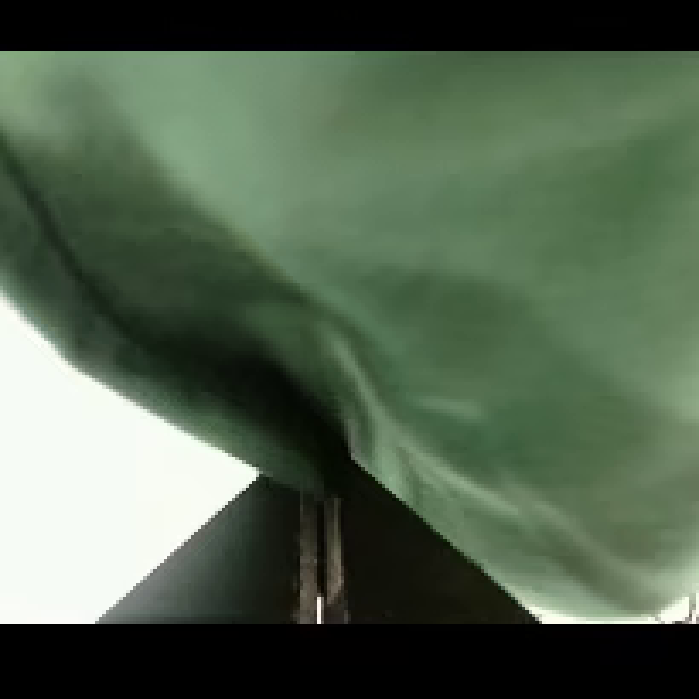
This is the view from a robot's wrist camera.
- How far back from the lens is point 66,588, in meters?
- 0.195 meters
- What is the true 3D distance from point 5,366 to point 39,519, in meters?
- 0.044 meters
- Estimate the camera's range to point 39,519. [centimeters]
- 18.0 centimeters
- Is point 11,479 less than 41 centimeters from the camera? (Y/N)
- Y
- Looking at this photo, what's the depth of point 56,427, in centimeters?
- 16.9 centimeters
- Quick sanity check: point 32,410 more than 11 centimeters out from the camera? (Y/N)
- Y
